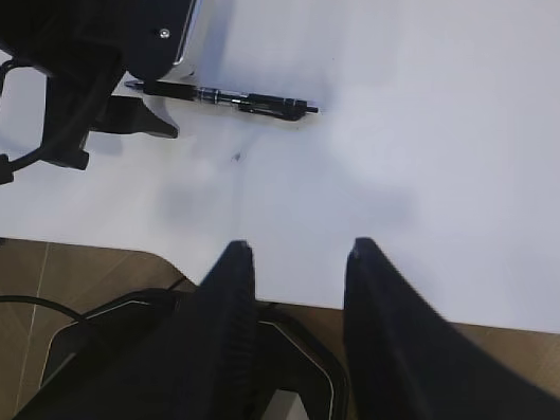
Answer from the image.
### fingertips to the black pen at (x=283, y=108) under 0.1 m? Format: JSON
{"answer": false}

